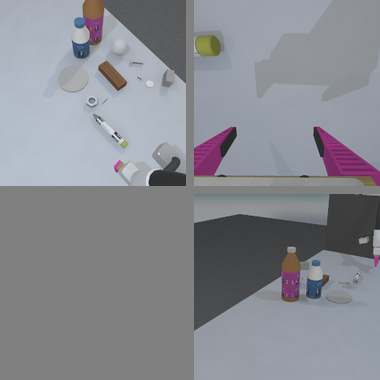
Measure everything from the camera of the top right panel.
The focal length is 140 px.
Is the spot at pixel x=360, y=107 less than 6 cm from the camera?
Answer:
No.
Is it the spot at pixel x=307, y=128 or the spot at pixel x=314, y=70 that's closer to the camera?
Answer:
The spot at pixel x=314, y=70.
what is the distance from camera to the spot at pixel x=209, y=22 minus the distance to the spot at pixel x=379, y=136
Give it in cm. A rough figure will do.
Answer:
-3 cm.
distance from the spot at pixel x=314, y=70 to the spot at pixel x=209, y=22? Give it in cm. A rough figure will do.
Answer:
11 cm.
